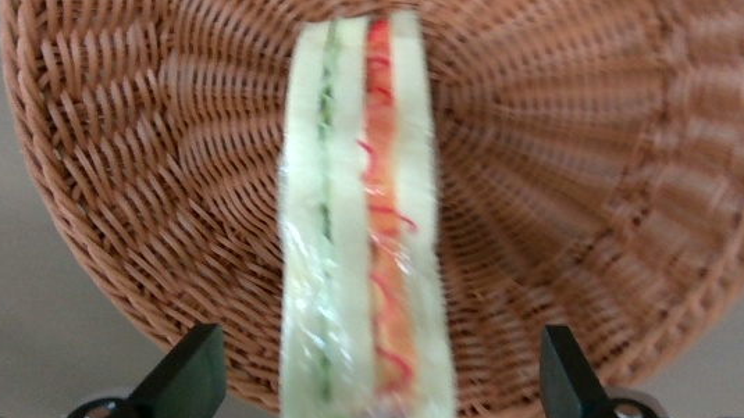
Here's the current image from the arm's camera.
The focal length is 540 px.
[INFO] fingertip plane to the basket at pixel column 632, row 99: 7.5 cm
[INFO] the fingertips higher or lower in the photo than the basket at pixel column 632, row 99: lower
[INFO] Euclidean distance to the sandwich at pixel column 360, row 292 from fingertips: 1.6 cm
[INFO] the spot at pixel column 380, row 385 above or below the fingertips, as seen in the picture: below
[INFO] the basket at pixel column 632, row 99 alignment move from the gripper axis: right 9.9 cm / up 6.7 cm
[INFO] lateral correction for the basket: right 9.9 cm
